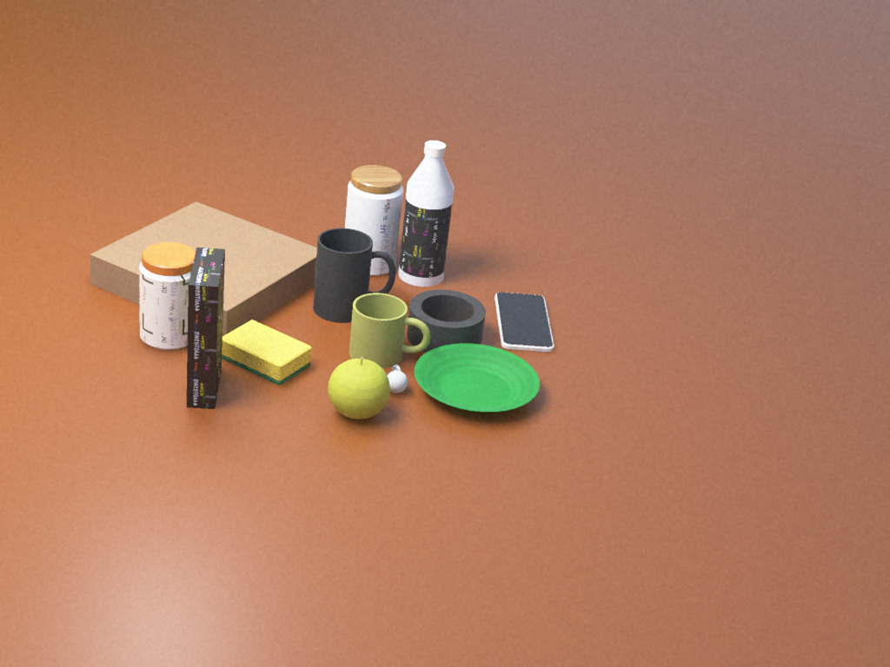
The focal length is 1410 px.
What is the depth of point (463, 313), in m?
2.021
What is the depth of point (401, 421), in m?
1.814
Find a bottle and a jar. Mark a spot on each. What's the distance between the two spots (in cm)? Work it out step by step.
Bottle: at (427, 220), depth: about 207.4 cm
Jar: at (376, 210), depth: about 207.7 cm
Offset across the image: about 7.6 cm
Depth offset = 207.7 - 207.4 = 0.3 cm
Straight-line distance = sqrt(offset across the image^2 + depth offset^2) = sqrt(7.6^2 + 0.3^2) = 7.6 cm
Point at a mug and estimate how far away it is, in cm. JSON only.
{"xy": [344, 273], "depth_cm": 197.1}
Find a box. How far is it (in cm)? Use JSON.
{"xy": [250, 261], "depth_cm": 203.6}
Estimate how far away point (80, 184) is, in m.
2.305
